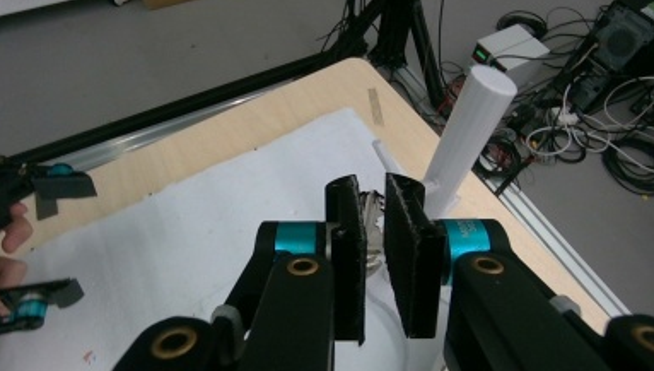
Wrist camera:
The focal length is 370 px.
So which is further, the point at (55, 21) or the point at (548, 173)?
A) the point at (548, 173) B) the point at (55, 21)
B) the point at (55, 21)
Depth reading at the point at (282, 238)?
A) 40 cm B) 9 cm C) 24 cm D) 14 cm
B) 9 cm
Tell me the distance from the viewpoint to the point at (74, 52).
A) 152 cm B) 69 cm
A) 152 cm
